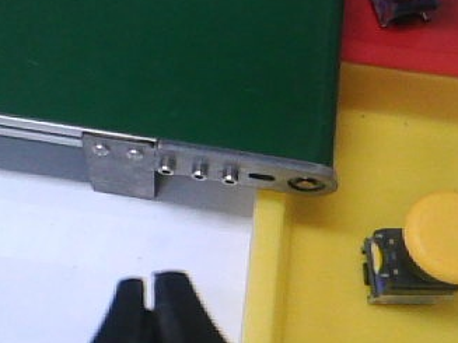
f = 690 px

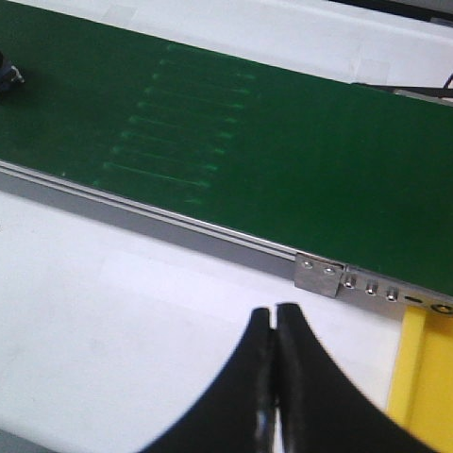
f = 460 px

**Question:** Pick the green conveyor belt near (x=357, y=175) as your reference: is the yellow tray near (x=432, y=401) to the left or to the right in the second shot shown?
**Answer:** right

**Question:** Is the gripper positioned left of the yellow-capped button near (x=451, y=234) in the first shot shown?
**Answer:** yes

